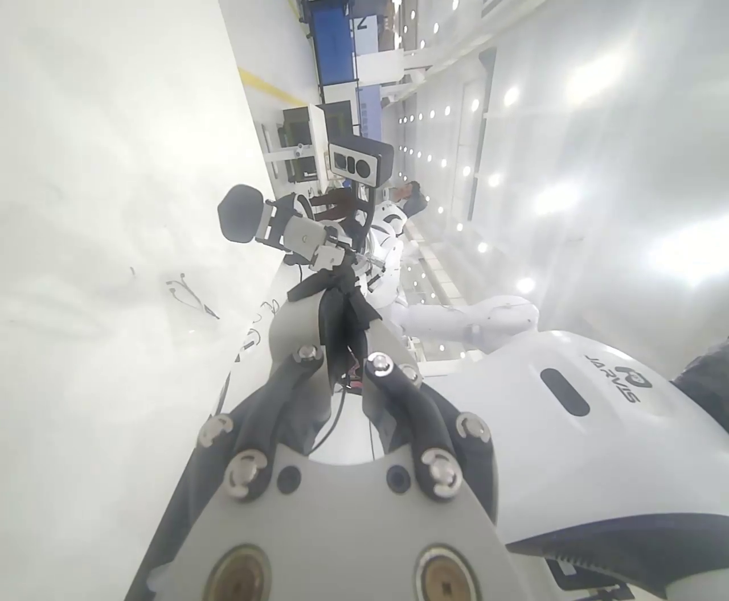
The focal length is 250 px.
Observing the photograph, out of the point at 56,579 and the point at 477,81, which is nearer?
the point at 56,579

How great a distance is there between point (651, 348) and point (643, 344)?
76mm

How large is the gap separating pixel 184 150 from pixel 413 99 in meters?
7.288

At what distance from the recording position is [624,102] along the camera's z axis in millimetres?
3064

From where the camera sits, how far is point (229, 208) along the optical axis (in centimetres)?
25.2

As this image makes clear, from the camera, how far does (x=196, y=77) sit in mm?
399

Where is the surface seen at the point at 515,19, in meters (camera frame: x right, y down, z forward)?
(2.552, -4.334, 3.941)

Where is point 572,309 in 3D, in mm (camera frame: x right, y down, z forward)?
(3378, 175, 3868)

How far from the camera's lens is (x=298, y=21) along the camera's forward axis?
3909mm

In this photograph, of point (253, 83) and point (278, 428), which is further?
point (253, 83)

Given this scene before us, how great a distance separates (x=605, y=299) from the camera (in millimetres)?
3486

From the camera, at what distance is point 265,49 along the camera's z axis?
8.270 ft

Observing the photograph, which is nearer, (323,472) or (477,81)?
(323,472)

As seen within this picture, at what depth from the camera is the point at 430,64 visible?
16.386ft

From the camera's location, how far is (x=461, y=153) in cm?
551.9

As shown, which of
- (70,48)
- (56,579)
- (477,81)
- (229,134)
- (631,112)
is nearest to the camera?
(56,579)

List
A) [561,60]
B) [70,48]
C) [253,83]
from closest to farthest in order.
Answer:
[70,48] < [253,83] < [561,60]

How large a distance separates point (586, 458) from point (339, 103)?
10.838 feet

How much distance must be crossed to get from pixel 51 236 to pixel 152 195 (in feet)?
0.397

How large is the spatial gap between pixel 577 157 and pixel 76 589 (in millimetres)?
5279

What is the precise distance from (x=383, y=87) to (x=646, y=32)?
13.327 ft

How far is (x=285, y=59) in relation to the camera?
3.130 meters

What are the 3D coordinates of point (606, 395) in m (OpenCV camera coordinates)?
(0.301, 0.114, 0.299)
